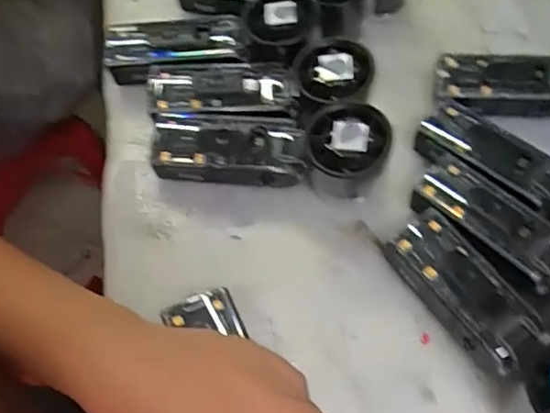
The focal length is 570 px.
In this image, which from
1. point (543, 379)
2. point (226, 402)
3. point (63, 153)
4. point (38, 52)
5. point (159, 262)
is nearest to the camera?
point (226, 402)

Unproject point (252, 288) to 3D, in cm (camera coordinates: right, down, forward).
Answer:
(-1.5, 5.5, 37.7)

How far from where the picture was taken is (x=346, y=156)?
0.378 meters

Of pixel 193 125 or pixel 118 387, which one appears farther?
pixel 193 125

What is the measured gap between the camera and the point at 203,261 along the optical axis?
1.279 feet

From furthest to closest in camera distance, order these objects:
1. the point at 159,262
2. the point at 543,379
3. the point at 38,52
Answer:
the point at 38,52
the point at 159,262
the point at 543,379

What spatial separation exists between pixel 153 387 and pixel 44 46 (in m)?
0.601

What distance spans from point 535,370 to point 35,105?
2.138ft

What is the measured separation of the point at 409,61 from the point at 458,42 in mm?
56

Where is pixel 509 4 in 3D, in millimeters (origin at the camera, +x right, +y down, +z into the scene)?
(217, -187, 526)

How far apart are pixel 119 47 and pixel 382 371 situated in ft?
1.075

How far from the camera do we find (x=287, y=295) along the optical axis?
37.5cm

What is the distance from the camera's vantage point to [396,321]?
372 mm

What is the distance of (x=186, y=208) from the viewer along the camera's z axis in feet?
1.372

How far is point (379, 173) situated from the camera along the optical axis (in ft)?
1.293

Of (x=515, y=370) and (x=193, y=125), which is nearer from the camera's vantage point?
(x=515, y=370)

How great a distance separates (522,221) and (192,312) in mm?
220

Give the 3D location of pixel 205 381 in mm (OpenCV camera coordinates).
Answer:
(-34, 86, 276)

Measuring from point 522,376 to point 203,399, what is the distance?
18.6 centimetres

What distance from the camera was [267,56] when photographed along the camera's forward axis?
1.441ft

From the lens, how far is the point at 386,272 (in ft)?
1.276

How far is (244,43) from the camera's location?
46.0 cm

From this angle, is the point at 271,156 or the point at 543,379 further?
the point at 271,156
